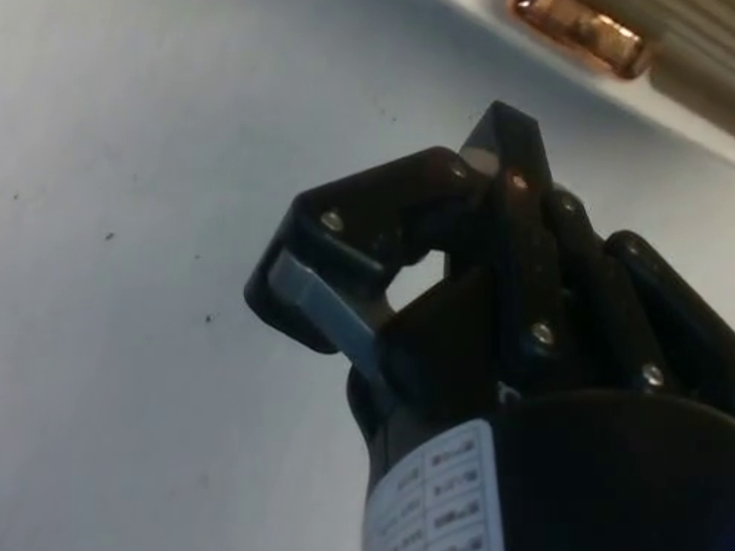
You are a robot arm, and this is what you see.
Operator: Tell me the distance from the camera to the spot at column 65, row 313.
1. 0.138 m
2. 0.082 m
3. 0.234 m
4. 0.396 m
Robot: 4
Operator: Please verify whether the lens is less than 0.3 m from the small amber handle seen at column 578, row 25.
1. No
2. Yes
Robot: 2
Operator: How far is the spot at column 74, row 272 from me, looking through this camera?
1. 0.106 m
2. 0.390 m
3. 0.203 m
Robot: 2
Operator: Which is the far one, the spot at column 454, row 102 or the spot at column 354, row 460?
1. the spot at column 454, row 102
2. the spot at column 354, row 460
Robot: 2
